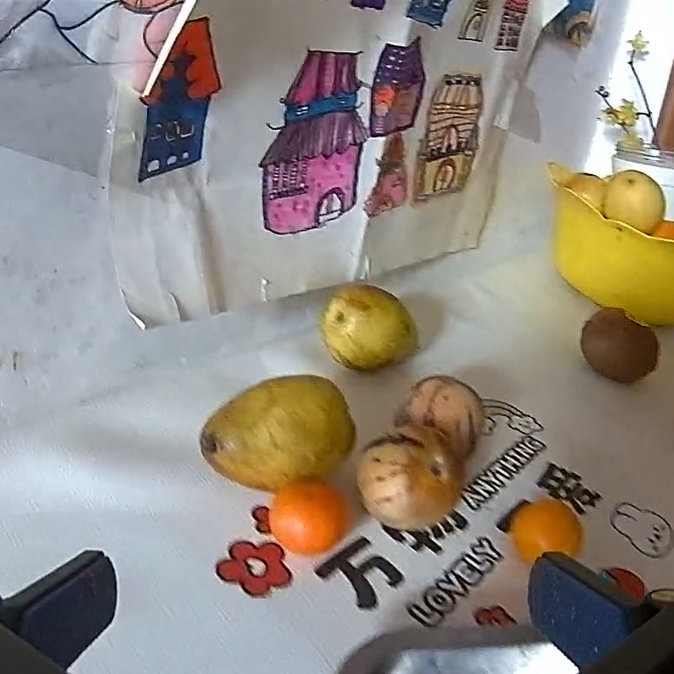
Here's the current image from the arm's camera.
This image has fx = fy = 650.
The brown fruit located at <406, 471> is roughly 0.048 m across.
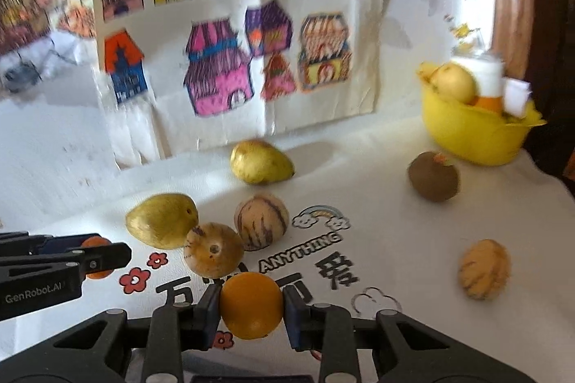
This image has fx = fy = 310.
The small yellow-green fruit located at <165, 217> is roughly 0.051 m across.
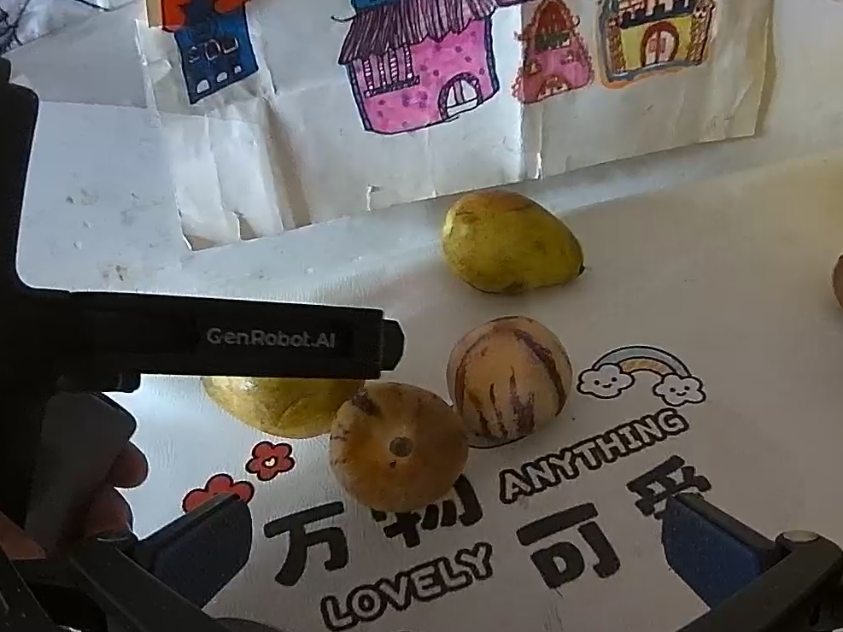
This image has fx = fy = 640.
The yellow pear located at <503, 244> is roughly 0.065 m across.
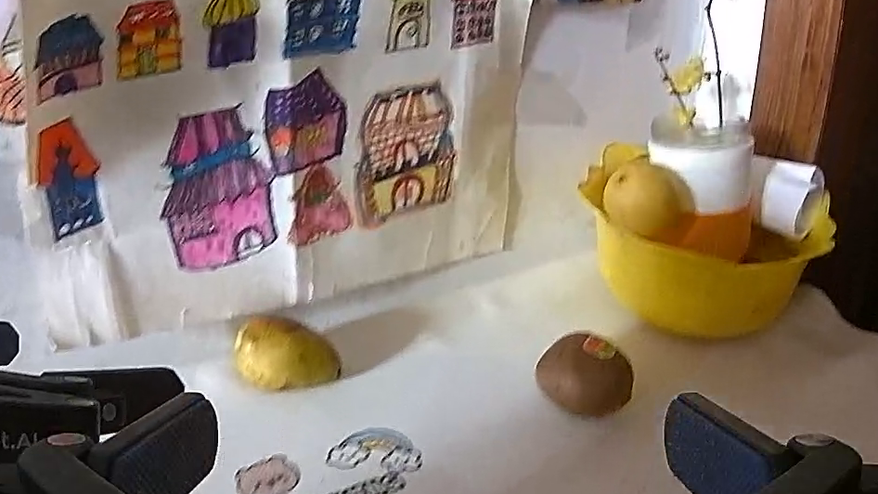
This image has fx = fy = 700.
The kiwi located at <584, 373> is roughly 0.062 m across.
